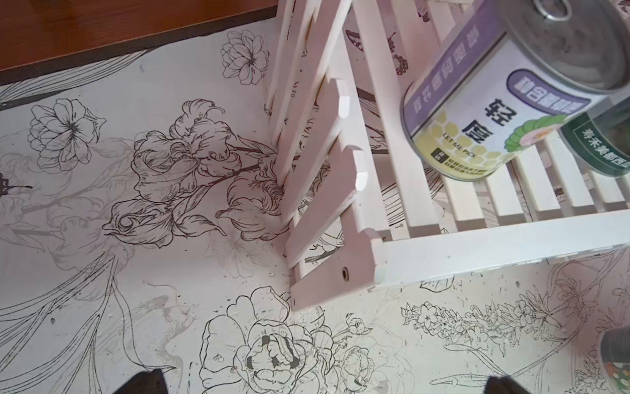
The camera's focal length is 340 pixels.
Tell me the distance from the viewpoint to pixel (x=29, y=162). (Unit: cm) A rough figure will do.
28
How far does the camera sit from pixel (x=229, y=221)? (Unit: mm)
298
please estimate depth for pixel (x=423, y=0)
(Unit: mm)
256
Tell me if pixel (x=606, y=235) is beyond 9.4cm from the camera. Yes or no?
yes
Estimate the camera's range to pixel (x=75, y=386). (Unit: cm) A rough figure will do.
24
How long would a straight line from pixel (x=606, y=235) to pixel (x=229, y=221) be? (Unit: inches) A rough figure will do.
11
